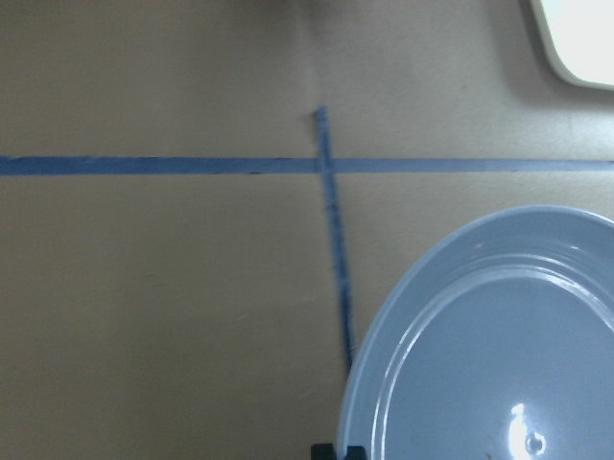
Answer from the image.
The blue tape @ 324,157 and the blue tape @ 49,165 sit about 15.0 centimeters from each other.
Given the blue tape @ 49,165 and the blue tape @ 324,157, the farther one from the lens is the blue tape @ 324,157.
